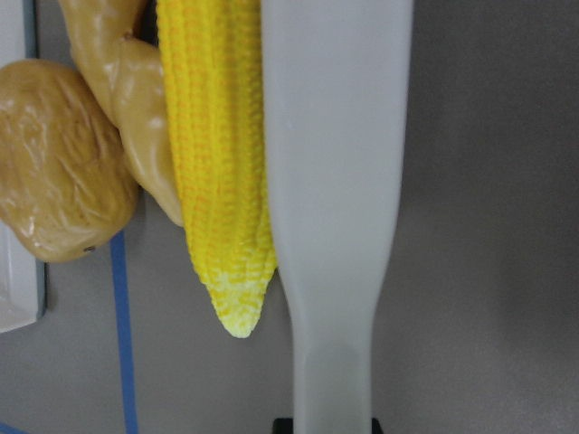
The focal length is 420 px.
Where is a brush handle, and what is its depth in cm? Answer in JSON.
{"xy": [336, 54], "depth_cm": 8.9}
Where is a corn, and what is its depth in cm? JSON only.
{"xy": [210, 42], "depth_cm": 13.8}
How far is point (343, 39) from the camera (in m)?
0.088
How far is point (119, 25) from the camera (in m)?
0.173
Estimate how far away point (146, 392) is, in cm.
25.7
